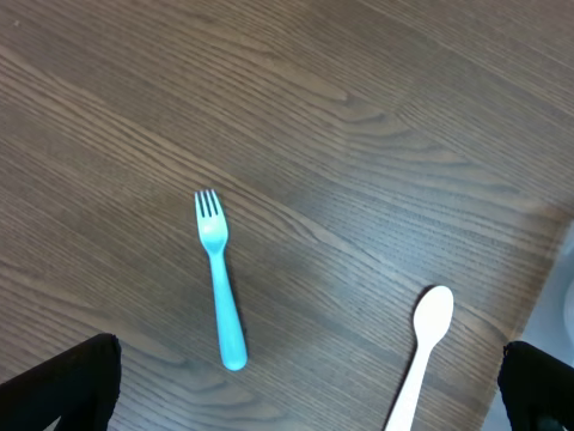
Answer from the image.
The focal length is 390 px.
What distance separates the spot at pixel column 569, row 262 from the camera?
approximately 0.344 meters
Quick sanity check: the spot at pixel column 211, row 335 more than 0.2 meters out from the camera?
yes
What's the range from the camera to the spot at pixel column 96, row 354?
approximately 0.088 meters
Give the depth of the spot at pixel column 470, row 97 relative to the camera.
approximately 0.362 meters
